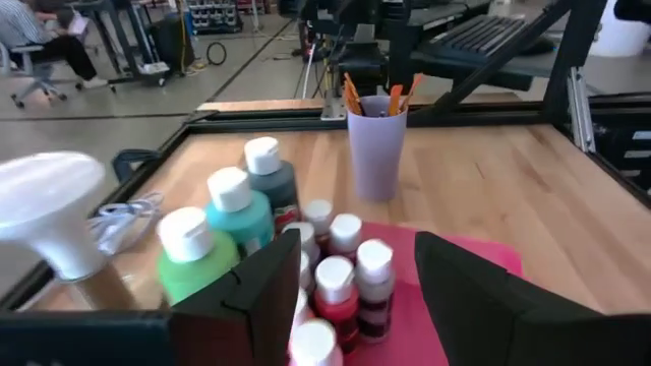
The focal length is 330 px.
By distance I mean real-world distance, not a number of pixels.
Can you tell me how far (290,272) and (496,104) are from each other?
0.71m

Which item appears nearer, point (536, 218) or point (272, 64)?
point (536, 218)

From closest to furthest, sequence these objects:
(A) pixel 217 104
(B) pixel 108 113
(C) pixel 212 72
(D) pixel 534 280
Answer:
(D) pixel 534 280, (A) pixel 217 104, (B) pixel 108 113, (C) pixel 212 72

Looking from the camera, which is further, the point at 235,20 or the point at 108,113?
the point at 235,20

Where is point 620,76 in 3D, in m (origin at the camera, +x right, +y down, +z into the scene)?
(2.954, -1.104, 3.291)

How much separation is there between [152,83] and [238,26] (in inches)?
75.80

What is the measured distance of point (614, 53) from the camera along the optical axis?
3.70 metres

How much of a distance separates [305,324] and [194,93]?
3880 millimetres

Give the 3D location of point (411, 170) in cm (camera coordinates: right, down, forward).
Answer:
(13.3, -2.5, 52.7)

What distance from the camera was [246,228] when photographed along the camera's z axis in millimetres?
234

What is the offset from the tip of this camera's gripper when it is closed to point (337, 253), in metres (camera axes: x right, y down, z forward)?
(-0.003, 0.039, 0.176)

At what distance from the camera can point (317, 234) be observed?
0.30 m

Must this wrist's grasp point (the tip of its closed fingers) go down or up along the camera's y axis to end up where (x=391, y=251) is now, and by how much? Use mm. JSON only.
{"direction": "down", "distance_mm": 32}

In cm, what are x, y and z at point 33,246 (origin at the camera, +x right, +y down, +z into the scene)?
(-22.4, 4.6, 24.7)

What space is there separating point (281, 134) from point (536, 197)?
0.45 metres

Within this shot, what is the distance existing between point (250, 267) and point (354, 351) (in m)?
0.25

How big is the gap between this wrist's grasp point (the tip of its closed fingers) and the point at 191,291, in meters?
0.13

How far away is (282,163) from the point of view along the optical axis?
11.44 inches

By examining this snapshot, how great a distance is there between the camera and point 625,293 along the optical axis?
12.62 inches

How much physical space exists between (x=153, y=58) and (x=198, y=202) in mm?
4228

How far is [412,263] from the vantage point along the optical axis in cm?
33.5

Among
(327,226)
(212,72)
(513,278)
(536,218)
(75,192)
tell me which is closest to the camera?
(513,278)

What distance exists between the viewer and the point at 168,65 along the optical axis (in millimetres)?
3995

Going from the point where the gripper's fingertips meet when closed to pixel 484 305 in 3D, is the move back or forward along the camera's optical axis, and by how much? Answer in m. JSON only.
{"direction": "back", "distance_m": 0.043}

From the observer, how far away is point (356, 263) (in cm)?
26.0

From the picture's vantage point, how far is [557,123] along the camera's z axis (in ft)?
2.03

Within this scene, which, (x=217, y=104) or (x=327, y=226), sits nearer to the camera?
(x=327, y=226)
